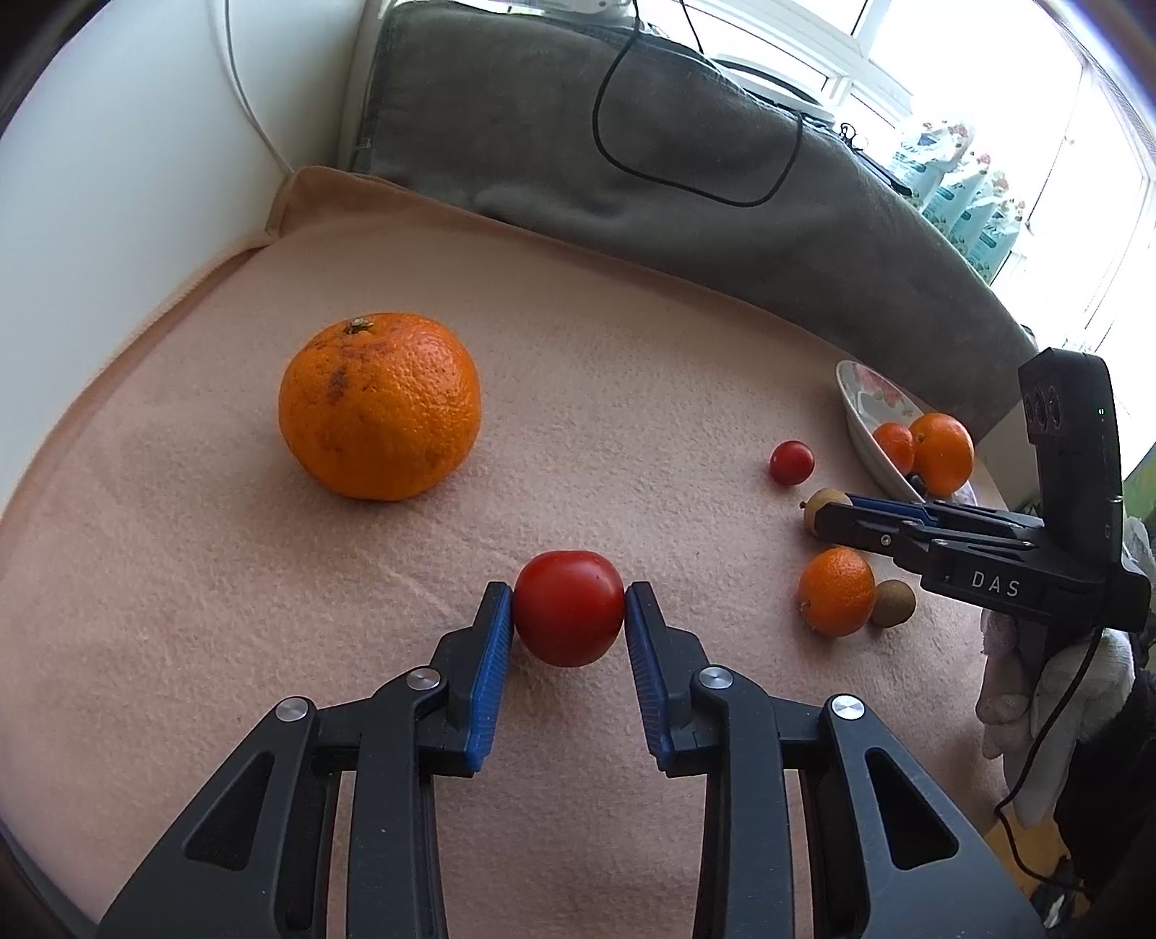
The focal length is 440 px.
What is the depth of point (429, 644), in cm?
11.9
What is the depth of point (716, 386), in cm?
26.4
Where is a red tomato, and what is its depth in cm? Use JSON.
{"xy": [568, 594], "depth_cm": 10.9}
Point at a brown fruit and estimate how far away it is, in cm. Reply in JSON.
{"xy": [893, 594], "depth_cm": 16.7}
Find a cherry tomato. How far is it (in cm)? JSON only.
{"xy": [792, 461], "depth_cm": 21.5}
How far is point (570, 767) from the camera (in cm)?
10.7
